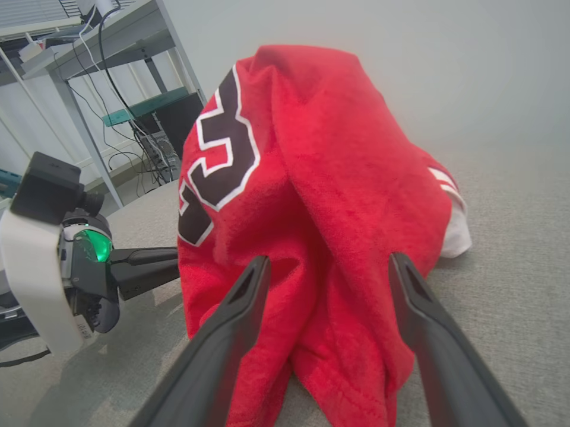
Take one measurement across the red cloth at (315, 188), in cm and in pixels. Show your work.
Physical size ≈ 16.2 cm
Endpoints: (313, 396), (317, 48)
Apparent size = sqrt((317 - 313)^2 + (396 - 48)^2) = 348 px
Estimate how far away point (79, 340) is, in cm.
18.7
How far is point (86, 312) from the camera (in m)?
0.196
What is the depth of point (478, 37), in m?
0.529
